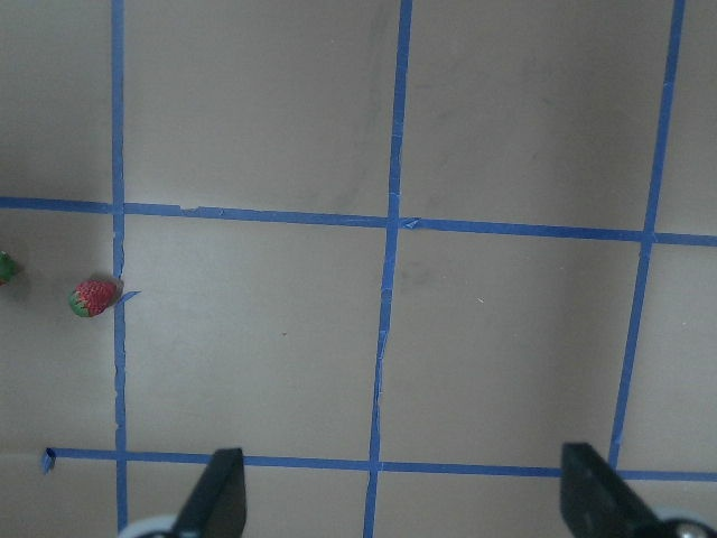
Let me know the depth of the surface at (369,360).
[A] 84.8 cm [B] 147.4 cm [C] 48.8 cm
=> C
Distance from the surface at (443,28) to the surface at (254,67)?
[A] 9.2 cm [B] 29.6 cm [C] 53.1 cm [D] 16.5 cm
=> D
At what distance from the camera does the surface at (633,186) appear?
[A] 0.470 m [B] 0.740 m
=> A
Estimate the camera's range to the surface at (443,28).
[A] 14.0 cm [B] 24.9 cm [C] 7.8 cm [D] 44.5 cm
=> D
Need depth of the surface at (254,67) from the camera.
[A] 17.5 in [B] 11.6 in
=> A
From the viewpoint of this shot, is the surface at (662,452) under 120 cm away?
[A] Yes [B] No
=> A
